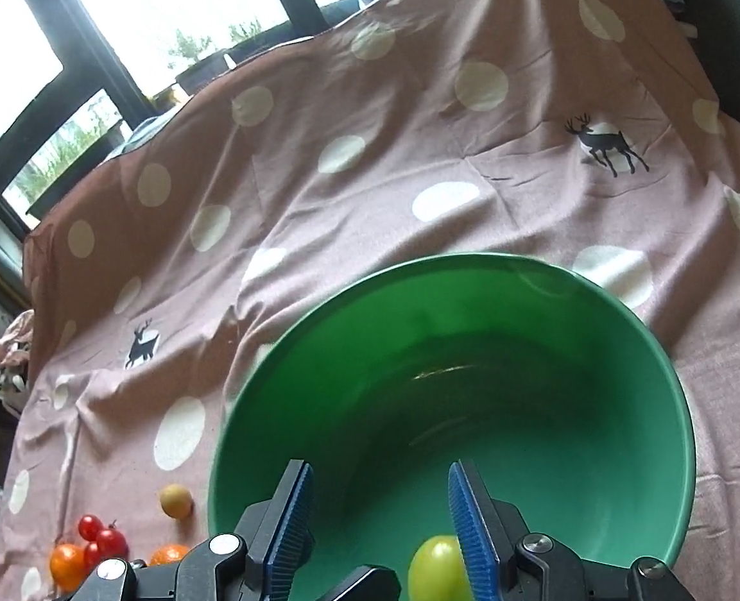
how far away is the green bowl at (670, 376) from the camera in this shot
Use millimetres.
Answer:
approximately 112 millimetres
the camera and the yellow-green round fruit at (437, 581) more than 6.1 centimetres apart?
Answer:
yes
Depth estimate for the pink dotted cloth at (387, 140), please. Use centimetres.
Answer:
approximately 48 centimetres
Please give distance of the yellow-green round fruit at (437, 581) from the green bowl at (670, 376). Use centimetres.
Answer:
approximately 12 centimetres
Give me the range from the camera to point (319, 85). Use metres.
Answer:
approximately 0.52 metres
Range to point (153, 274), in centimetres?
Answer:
approximately 54 centimetres
